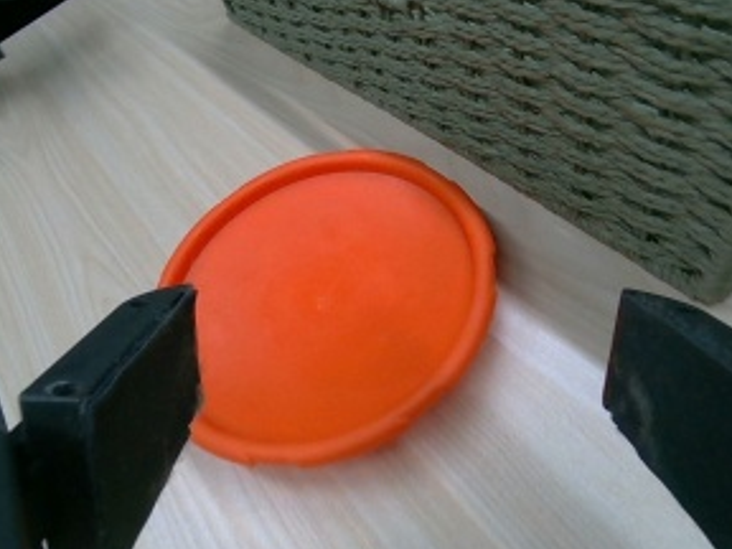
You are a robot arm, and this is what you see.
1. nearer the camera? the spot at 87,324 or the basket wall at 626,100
The basket wall at 626,100.
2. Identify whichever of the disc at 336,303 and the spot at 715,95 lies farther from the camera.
The disc at 336,303 is the more distant one.
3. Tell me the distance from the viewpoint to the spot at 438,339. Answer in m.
Maybe 0.211 metres.
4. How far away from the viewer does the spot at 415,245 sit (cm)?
The camera is 23.5 centimetres from the spot at 415,245.
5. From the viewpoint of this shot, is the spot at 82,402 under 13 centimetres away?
yes
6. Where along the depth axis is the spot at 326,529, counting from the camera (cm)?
Roughly 19.0 centimetres from the viewpoint.
